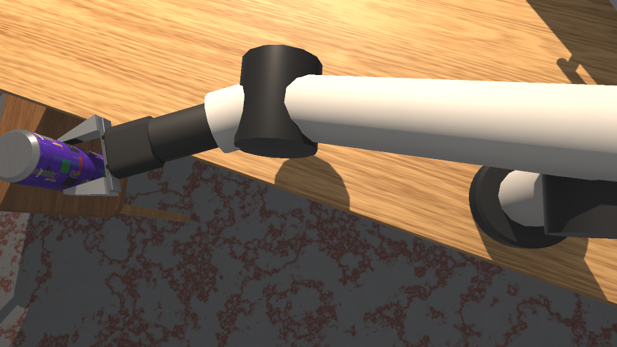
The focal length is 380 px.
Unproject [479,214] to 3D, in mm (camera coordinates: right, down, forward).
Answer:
(197, 47, 438)

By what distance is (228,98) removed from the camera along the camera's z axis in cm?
38.3

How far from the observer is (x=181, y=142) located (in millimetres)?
396

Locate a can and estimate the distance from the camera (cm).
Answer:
[46, 162], 37.3 cm

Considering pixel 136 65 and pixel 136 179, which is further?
pixel 136 179

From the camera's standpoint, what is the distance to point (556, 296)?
1.250 metres

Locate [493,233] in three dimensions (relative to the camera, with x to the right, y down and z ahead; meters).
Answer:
(0.211, 0.069, 0.434)

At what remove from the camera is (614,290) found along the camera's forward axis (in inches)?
17.01

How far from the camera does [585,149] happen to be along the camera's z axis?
249 mm

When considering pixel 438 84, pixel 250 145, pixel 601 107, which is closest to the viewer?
pixel 601 107

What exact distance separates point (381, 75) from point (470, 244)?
0.247 metres

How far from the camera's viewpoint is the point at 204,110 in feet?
1.290

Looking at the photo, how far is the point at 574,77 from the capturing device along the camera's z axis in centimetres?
48.2

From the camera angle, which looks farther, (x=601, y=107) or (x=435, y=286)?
(x=435, y=286)

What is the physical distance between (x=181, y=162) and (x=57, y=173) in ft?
3.769

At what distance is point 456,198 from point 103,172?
17.00 inches

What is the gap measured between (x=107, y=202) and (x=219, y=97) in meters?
0.791

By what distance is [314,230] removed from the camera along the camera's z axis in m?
1.393
